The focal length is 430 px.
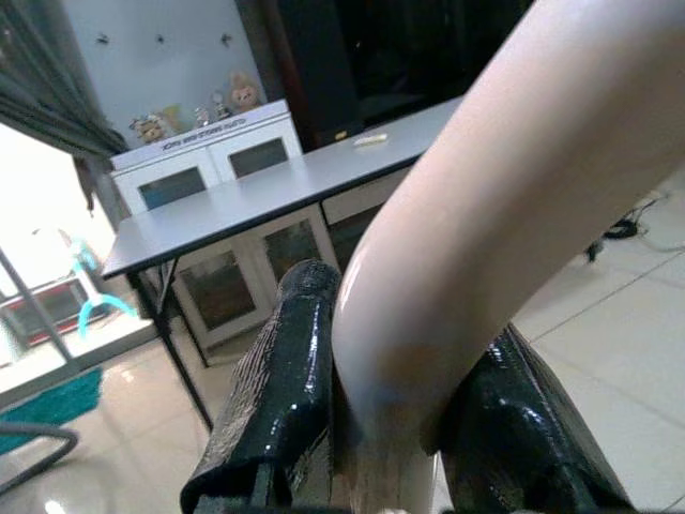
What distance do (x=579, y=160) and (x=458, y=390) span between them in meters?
0.042

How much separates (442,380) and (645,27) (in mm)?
57

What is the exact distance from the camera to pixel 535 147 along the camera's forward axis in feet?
0.233

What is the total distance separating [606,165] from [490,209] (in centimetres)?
1.9

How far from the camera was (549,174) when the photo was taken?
72mm

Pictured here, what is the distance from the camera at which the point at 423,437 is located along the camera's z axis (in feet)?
0.230

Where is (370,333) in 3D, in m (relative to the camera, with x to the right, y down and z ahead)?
(0.004, 0.011, 0.060)

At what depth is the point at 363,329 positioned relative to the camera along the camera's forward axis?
0.060 meters

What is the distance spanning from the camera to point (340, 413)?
6.6 centimetres

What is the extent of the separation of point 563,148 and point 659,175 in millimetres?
20

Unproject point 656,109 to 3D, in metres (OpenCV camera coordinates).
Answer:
(0.047, -0.022, 0.065)

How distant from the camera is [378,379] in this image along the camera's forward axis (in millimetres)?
61

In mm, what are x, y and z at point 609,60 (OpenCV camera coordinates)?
(39, -28, 63)

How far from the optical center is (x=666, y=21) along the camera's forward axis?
0.202ft

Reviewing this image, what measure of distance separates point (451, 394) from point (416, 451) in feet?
0.047

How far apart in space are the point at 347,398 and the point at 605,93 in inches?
2.36

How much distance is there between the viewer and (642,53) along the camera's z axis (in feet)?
0.203

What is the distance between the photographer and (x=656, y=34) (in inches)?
2.39
